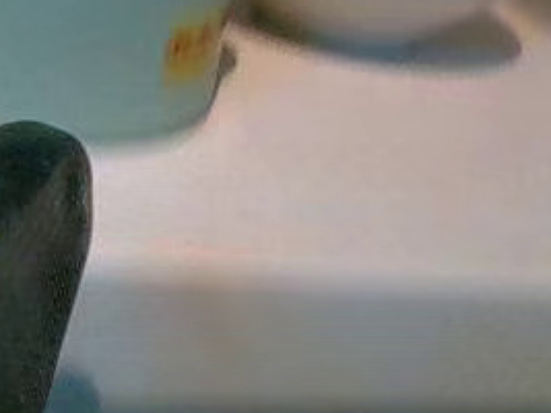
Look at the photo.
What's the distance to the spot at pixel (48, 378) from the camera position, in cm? 9.3 centimeters
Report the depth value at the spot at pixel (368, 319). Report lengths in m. 0.178 meters
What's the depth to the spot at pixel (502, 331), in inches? 7.4 inches
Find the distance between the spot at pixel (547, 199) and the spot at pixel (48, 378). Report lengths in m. 0.167 meters
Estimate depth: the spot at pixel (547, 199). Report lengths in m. 0.227 meters
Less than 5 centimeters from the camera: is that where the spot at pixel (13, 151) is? no
